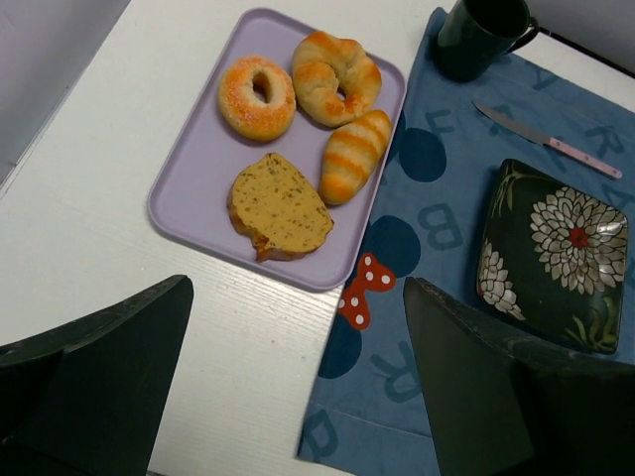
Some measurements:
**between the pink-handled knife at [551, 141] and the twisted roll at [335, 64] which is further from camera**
the pink-handled knife

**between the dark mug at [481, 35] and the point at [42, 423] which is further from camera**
the dark mug at [481, 35]

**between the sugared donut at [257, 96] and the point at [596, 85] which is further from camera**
the point at [596, 85]

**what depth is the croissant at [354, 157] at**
approx. 41.6 centimetres

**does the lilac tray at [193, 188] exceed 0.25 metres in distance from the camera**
yep

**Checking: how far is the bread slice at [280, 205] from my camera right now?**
approx. 39.8 centimetres

